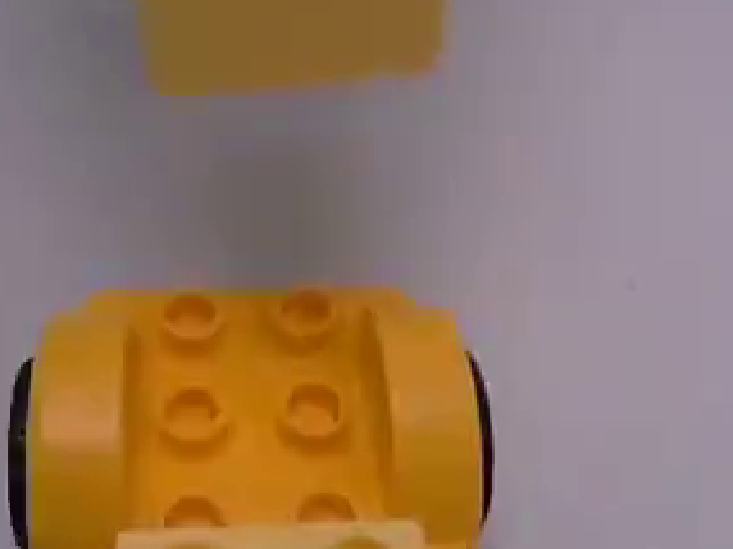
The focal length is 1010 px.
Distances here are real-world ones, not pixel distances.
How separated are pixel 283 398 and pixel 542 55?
127mm

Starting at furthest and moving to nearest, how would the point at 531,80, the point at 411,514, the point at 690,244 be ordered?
the point at 531,80, the point at 690,244, the point at 411,514

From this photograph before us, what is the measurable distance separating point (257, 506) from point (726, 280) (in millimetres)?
105

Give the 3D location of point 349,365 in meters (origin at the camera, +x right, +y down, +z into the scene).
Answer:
(-0.002, 0.012, 0.139)

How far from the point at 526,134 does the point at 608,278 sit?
0.131ft

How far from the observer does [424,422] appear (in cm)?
12.5

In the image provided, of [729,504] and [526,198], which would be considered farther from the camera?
[526,198]

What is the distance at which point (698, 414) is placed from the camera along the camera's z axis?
16.7 centimetres

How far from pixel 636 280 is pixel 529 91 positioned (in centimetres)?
5.5

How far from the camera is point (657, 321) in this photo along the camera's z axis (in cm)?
17.9

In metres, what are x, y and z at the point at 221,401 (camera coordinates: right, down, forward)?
(-0.019, 0.016, 0.130)

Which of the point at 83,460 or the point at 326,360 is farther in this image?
the point at 326,360

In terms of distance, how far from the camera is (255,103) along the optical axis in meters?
0.207

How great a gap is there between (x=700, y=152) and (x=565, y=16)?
0.165 feet

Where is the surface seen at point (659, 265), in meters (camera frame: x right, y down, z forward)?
(0.053, -0.002, 0.188)

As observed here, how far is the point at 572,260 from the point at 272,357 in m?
0.071

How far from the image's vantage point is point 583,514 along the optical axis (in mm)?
153

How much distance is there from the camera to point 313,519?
0.124 meters

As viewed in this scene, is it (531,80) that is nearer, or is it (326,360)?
(326,360)

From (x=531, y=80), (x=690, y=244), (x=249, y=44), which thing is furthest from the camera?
(x=531, y=80)

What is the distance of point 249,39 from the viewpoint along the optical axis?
0.334 ft

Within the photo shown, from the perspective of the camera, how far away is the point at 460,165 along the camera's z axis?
0.201 meters

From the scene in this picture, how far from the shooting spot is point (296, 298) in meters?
0.143
